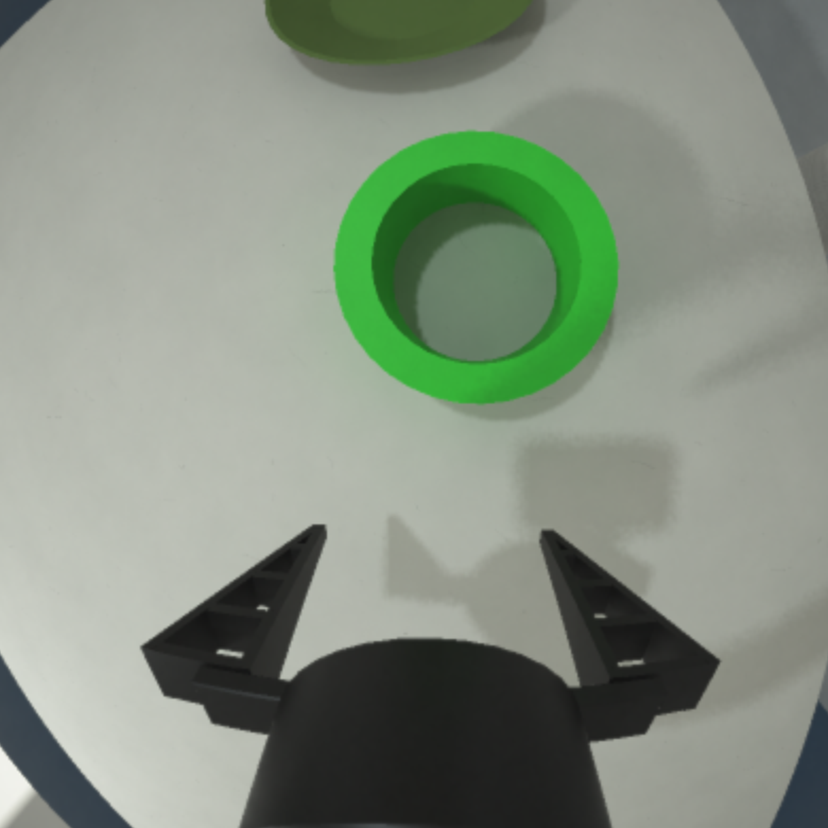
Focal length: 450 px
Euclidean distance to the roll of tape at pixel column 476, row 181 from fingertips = 0.140 meters
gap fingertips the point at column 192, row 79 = 0.289 meters
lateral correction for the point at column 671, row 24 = right
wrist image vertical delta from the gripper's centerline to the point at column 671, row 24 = 0.258 meters up
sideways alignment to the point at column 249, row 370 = 0.094 meters left
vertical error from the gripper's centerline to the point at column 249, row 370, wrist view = 0.046 meters up
